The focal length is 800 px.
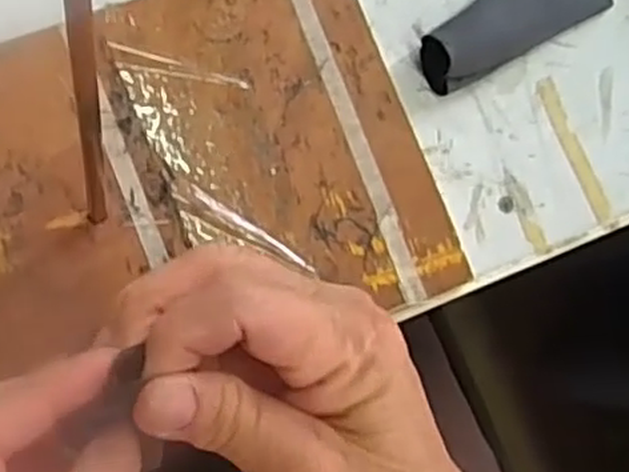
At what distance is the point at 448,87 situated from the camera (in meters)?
0.404

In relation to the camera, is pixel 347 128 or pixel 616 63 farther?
pixel 616 63

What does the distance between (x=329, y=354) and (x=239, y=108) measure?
0.621ft

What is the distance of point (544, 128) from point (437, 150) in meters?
0.058

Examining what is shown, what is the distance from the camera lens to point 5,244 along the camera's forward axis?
1.084 ft

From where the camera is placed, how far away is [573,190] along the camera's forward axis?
1.390 ft

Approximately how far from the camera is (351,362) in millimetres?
208

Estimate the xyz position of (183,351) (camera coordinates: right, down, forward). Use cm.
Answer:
(-3.4, 3.0, 20.3)

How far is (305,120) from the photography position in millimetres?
378

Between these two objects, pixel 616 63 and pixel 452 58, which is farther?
pixel 616 63

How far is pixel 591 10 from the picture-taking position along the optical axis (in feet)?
1.425

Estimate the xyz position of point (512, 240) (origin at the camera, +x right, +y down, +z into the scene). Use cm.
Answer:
(9.3, 0.2, 41.2)

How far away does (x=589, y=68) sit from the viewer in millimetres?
437

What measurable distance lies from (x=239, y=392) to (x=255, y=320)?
23 mm

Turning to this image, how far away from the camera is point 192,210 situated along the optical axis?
1.167 feet

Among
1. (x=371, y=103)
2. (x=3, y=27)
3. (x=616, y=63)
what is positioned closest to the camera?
(x=3, y=27)

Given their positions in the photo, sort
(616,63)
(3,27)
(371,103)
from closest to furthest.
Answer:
1. (3,27)
2. (371,103)
3. (616,63)

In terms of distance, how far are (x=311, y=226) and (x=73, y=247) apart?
0.108 m

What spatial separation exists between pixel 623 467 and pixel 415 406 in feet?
2.659

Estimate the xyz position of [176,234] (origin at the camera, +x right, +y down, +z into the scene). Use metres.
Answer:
(-0.062, -0.001, 0.352)

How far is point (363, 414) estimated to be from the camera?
21.1 centimetres

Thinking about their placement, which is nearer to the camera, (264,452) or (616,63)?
(264,452)

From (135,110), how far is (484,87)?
176 millimetres
